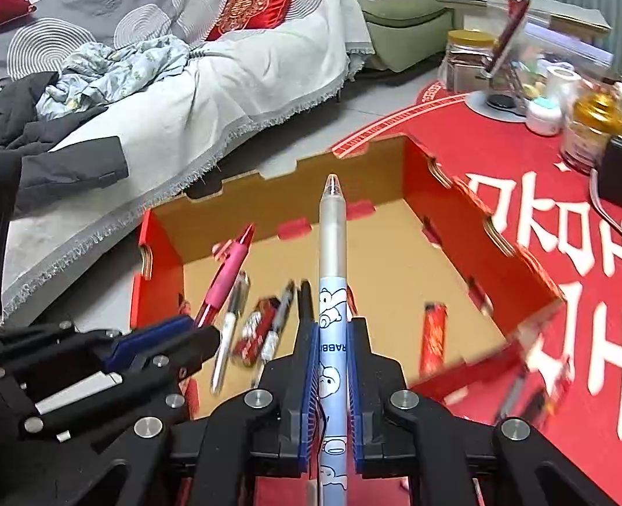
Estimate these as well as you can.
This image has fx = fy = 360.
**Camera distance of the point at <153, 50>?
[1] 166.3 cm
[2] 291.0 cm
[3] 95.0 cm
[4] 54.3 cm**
[3]

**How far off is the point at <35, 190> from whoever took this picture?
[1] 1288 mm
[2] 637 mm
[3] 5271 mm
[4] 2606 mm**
[2]

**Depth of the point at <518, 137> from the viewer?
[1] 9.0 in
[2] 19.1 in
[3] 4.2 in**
[2]

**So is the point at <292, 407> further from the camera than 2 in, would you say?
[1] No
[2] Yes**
[2]

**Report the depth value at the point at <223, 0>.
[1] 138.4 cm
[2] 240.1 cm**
[1]

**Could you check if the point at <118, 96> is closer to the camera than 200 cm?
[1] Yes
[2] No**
[1]

